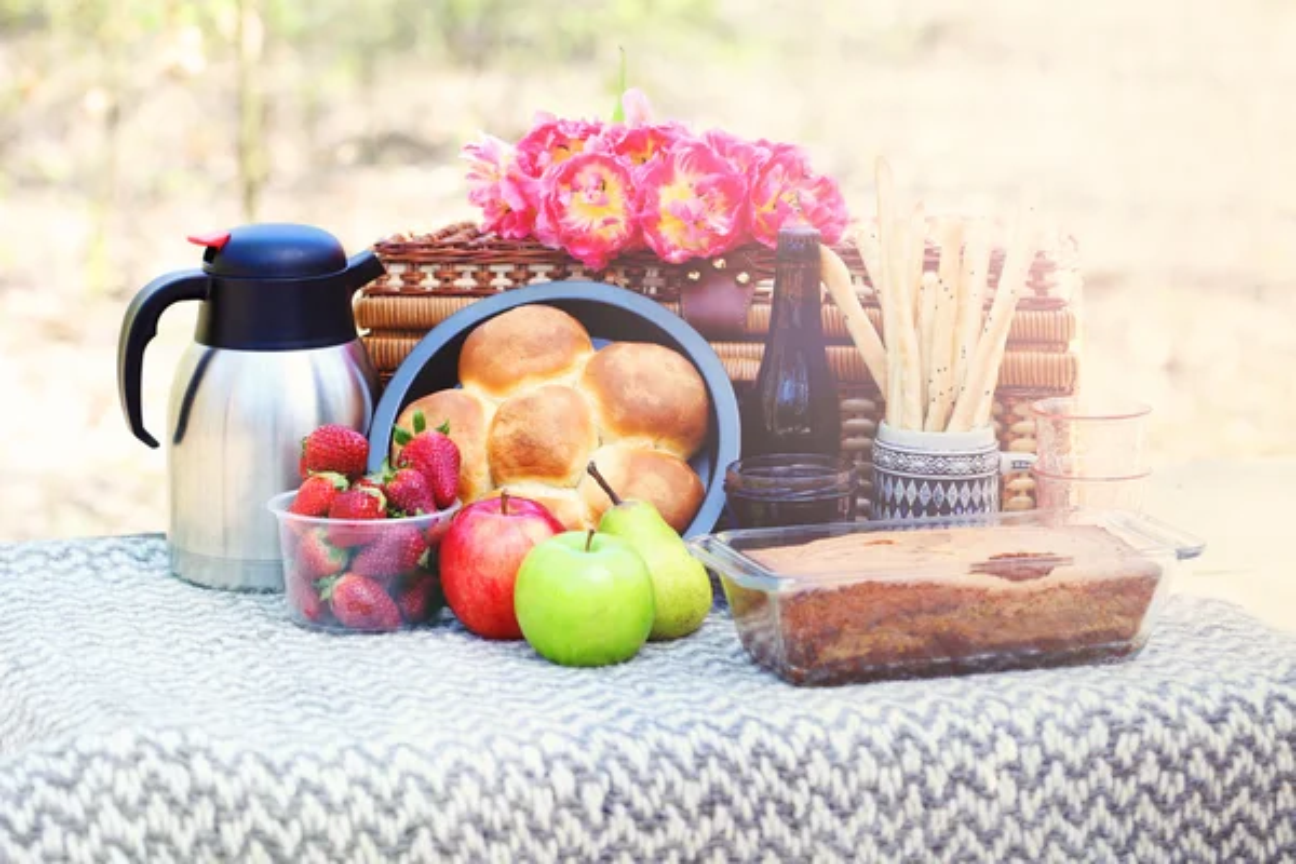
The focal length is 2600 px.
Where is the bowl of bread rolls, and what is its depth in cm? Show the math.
Position in the image: (573, 402)
Endpoints: (396, 372), (737, 433)
Apparent size = √((737 − 396)² + (433 − 372)²) = 346 px
Physical size ≈ 19.9 cm
Depth = focal length × physical size / apparent size = 2600 × 19.9 / 346 = 149.5 cm
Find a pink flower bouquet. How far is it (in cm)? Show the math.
Position in the image: (644, 186)
Endpoints: (467, 178), (843, 199)
Apparent size = √((843 − 467)² + (199 − 178)²) = 377 px
Physical size ≈ 22.3 cm
Depth = focal length × physical size / apparent size = 2600 × 22.3 / 377 = 153.8 cm
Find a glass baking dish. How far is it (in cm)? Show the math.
Position in the image: (945, 592)
Endpoints: (729, 601), (1199, 554)
Apparent size = √((1199 − 729)² + (601 − 554)²) = 472 px
Physical size ≈ 24.1 cm
Depth = focal length × physical size / apparent size = 2600 × 24.1 / 472 = 132.8 cm
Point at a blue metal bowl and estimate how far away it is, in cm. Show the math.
Position in the image: (603, 329)
Endpoints: (417, 346), (733, 389)
Apparent size = √((733 − 417)² + (389 − 346)²) = 319 px
Physical size ≈ 18.8 cm
Depth = focal length × physical size / apparent size = 2600 × 18.8 / 319 = 153.2 cm
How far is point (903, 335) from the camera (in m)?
1.462
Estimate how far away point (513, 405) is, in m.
1.470
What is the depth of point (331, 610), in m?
1.401
